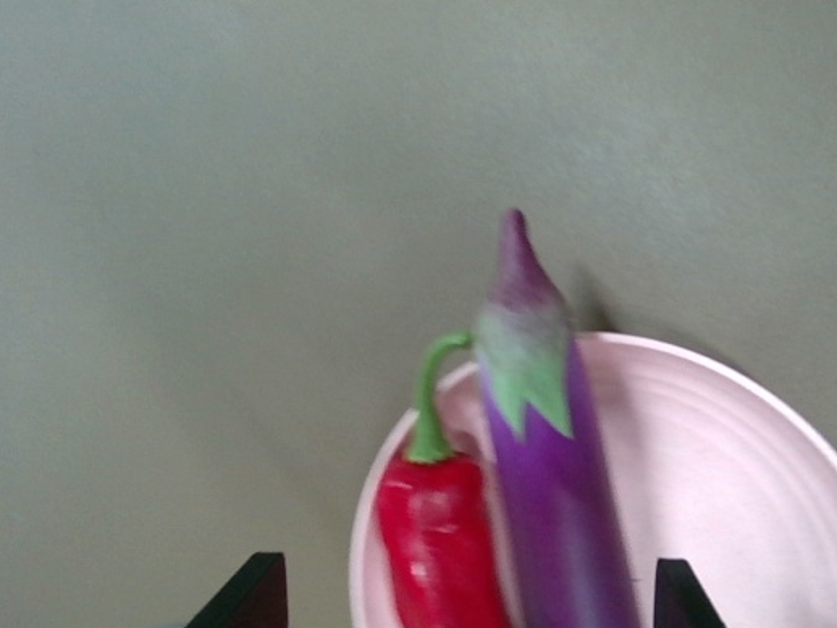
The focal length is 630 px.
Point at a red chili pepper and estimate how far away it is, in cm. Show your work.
Location: (432, 512)
Opposite edges: (388, 553), (490, 536)
Size in the image = sqrt((490 - 388)^2 + (553 - 536)^2) = 103 px
Actual size: about 3.8 cm
Distance from the camera = focal length * actual size / size in the image = 630 * 3.8 / 103 = 23.2 cm
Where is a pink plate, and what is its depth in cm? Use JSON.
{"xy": [729, 486], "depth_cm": 21.7}
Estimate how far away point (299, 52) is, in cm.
30.2
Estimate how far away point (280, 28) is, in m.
0.31
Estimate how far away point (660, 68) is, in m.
0.23
